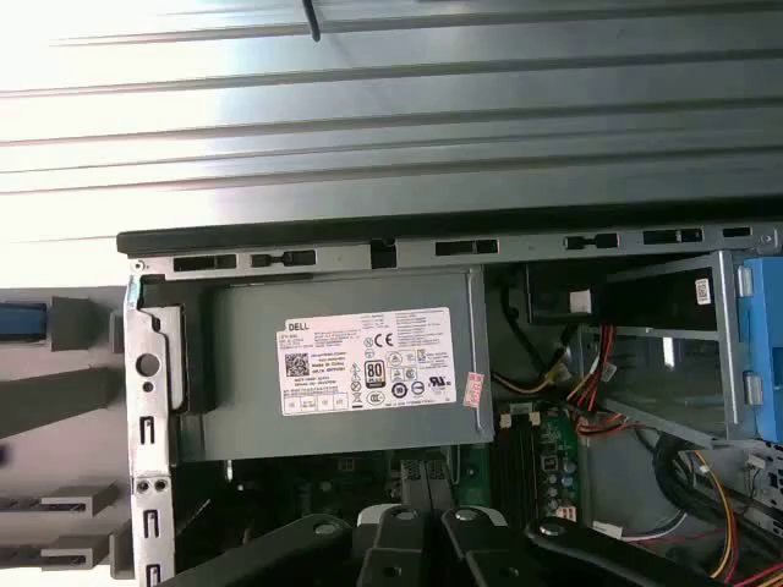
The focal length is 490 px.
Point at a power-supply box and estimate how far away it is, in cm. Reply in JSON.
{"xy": [344, 360], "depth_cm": 21.5}
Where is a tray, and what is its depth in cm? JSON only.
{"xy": [765, 355], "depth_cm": 20.9}
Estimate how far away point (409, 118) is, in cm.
38.2
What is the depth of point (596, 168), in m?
0.38
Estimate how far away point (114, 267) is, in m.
0.37
